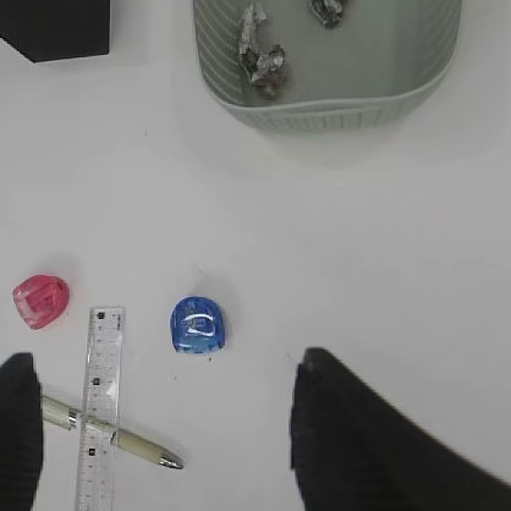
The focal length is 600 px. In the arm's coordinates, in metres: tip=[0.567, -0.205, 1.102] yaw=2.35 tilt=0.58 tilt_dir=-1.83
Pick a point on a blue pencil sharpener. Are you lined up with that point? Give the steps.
Blue pencil sharpener: at (197, 319)
Spot straight below the gripper: (296, 303)
Error right in the image ≈ -0.067 m
Error up in the image ≈ -0.011 m
Image right, in the arm's axes = (cos(yaw), sin(yaw)) = (cos(2.35), sin(2.35)) = (-0.703, 0.711)
Image up, in the arm's axes = (-sin(yaw), cos(yaw)) = (-0.711, -0.703)
Move = error right × image right + error up × image up = -0.067 × (-0.703, 0.711) + (-0.011) × (-0.711, -0.703) = (0.055, -0.040) m
Target = tip + move = (0.567, -0.205) + (0.055, -0.040) = (0.622, -0.245) m
Distance to move = √(0.055² + (-0.040)²) = 0.068 m
Lined up (within 0.02 m)? 0.068 ≥ 0.02, so no
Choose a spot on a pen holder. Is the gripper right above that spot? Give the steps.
Pen holder: at (50, 15)
Spot straight below the gripper: (296, 303)
Error right in the image ≈ -0.162 m
Error up in the image ≈ 0.205 m
Image right, in the arm's axes = (cos(yaw), sin(yaw)) = (cos(2.35), sin(2.35)) = (-0.703, 0.711)
Image up, in the arm's axes = (-sin(yaw), cos(yaw)) = (-0.711, -0.703)
Move = error right × image right + error up × image up = -0.162 × (-0.703, 0.711) + 0.205 × (-0.711, -0.703) = (-0.032, -0.259) m
Target = tip + move = (0.567, -0.205) + (-0.032, -0.259) = (0.535, -0.464) m
Distance to move = √((-0.032)² + (-0.259)²) = 0.261 m
Lined up (within 0.02 m)? 0.261 ≥ 0.02, so no
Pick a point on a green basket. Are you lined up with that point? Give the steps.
Green basket: at (363, 72)
Spot straight below the gripper: (296, 303)
Error right in the image ≈ 0.049 m
Error up in the image ≈ 0.162 m
Image right, in the arm's axes = (cos(yaw), sin(yaw)) = (cos(2.35), sin(2.35)) = (-0.703, 0.711)
Image up, in the arm's axes = (-sin(yaw), cos(yaw)) = (-0.711, -0.703)
Move = error right × image right + error up × image up = 0.049 × (-0.703, 0.711) + 0.162 × (-0.711, -0.703) = (-0.150, -0.079) m
Target = tip + move = (0.567, -0.205) + (-0.150, -0.079) = (0.417, -0.284) m
Distance to move = √((-0.150)² + (-0.079)²) = 0.170 m
Lined up (within 0.02 m)? 0.170 ≥ 0.02, so no
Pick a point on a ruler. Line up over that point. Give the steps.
Ruler: at (105, 333)
Spot straight below the gripper: (296, 303)
Error right in the image ≈ -0.146 m
Error up in the image ≈ -0.024 m
Image right, in the arm's axes = (cos(yaw), sin(yaw)) = (cos(2.35), sin(2.35)) = (-0.703, 0.711)
Image up, in the arm's axes = (-sin(yaw), cos(yaw)) = (-0.711, -0.703)
Move = error right × image right + error up × image up = -0.146 × (-0.703, 0.711) + (-0.024) × (-0.711, -0.703) = (0.120, -0.087) m
Target = tip + move = (0.567, -0.205) + (0.120, -0.087) = (0.687, -0.292) m
Distance to move = √(0.120² + (-0.087)²) = 0.148 m
Lined up before moving (within 0.02 m)? 0.148 ≥ 0.02, so no
